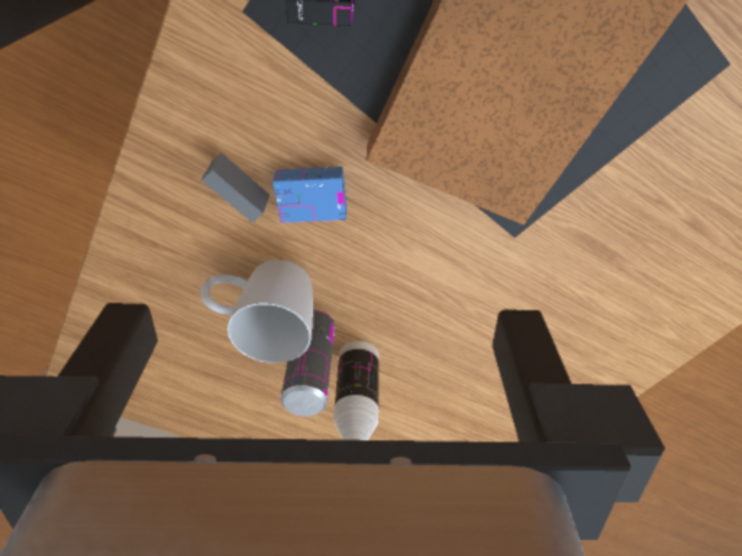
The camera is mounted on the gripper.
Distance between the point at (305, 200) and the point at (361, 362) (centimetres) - 24.1 cm
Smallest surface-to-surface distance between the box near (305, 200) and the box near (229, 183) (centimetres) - 1.2 cm
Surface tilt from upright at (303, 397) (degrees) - 88 degrees
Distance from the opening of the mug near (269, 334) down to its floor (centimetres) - 8.6 cm
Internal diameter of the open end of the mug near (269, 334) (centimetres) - 8.9 cm
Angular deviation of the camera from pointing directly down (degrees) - 38 degrees
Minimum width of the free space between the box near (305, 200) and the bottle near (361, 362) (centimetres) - 20.9 cm
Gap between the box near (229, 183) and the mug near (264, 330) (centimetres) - 7.2 cm
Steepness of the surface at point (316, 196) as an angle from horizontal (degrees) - 0 degrees
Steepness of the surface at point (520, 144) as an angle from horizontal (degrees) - 0 degrees
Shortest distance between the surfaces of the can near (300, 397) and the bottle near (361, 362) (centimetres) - 2.9 cm
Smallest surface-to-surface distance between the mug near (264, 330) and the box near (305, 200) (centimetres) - 6.6 cm
